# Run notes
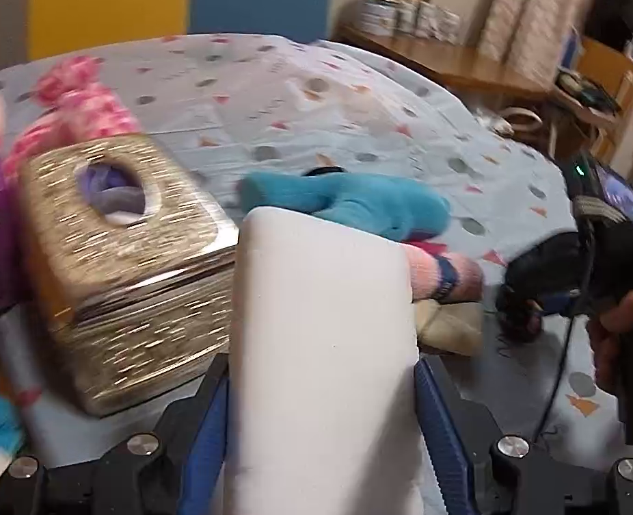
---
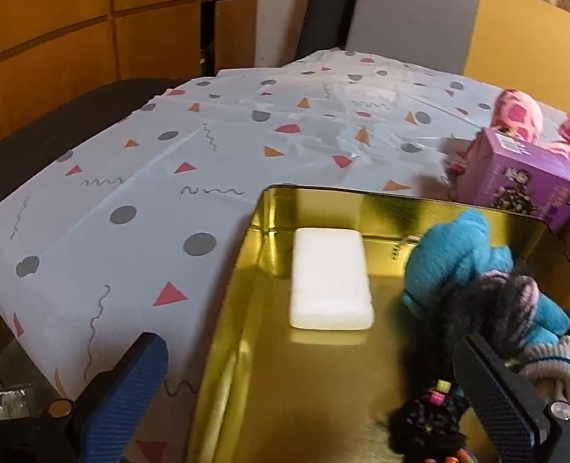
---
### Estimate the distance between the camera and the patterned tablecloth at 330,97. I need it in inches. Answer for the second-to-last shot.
25

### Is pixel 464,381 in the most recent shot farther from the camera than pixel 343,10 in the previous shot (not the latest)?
Nope

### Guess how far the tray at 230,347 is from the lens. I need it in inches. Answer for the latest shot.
8

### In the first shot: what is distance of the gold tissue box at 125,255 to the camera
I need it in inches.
8

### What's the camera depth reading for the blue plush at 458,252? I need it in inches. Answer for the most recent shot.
9

